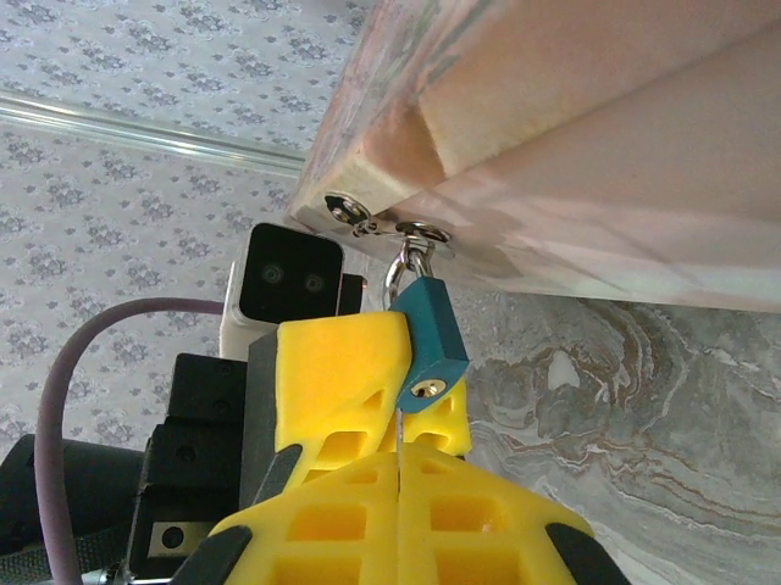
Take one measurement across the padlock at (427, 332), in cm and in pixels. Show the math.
True size ≈ 3.9 cm
Endpoints: (419, 250), (434, 401)
Size in pixels = √((434 − 419)² + (401 − 250)²) = 152 px
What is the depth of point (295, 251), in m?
0.20
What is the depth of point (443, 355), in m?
0.10
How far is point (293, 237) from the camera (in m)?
0.20
